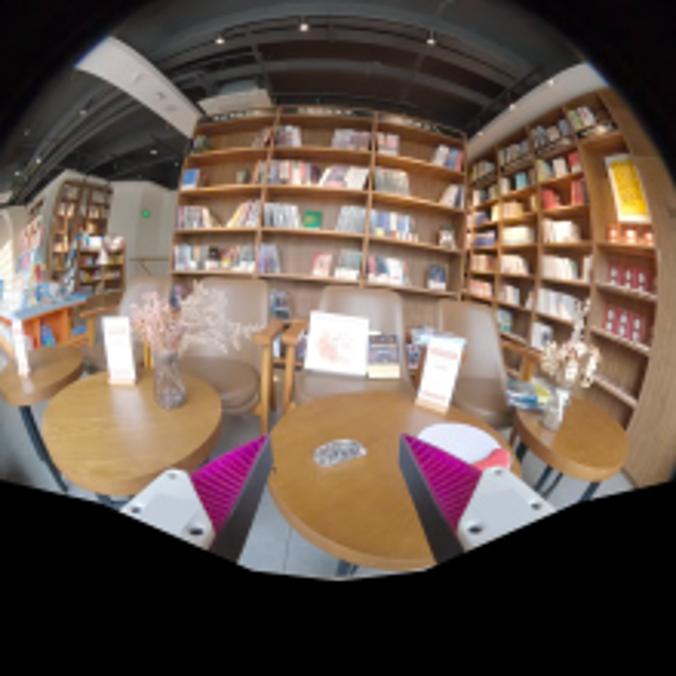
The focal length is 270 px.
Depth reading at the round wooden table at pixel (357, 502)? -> around 0.41m
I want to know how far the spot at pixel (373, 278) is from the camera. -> around 2.20m
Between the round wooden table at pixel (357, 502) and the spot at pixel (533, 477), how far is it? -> around 1.33m
